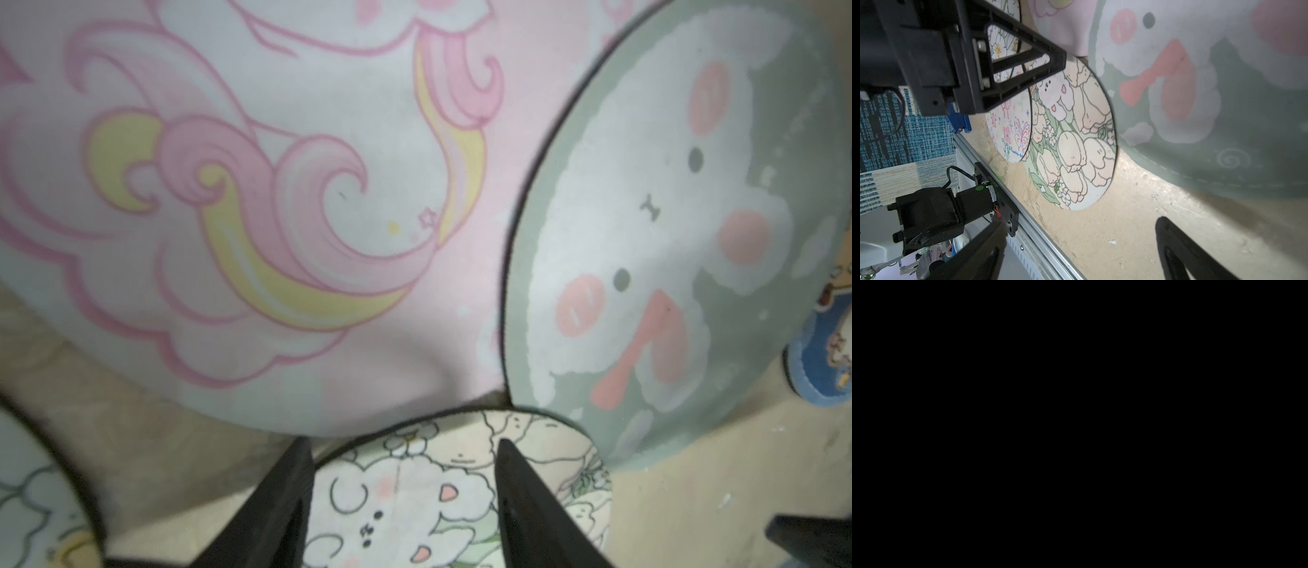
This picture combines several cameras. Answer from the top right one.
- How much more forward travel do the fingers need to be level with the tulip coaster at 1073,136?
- about 99mm
